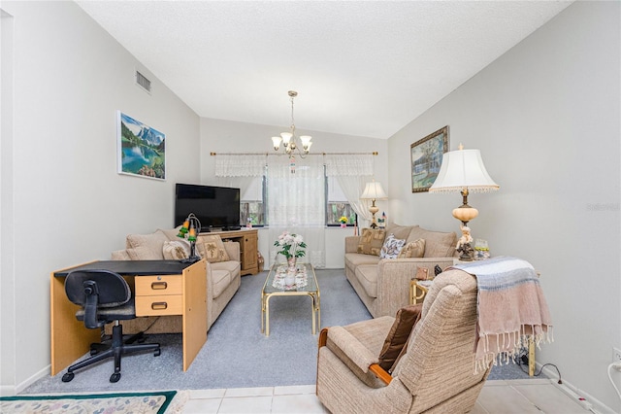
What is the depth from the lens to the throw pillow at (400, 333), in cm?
119.3
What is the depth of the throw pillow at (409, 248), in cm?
296.1
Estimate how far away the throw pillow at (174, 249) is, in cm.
270.3
